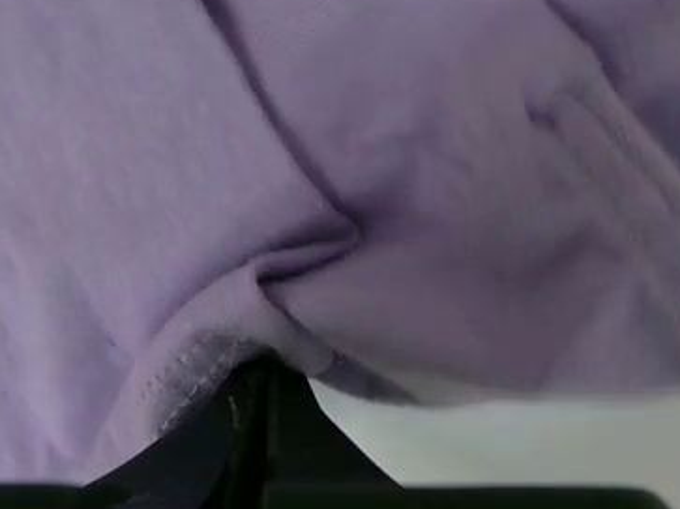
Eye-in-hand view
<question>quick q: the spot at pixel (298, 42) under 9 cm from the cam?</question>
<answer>No.</answer>
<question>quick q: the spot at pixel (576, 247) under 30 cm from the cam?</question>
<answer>Yes.</answer>
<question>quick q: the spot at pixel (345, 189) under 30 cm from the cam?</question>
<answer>Yes.</answer>
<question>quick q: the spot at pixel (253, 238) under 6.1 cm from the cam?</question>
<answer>No.</answer>
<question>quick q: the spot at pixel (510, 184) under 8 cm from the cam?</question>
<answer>No.</answer>
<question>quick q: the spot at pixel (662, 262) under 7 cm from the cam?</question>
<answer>No.</answer>
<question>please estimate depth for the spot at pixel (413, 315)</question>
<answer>Close to 12.6 cm.</answer>
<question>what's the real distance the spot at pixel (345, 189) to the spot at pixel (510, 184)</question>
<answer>They're about 2.8 cm apart.</answer>
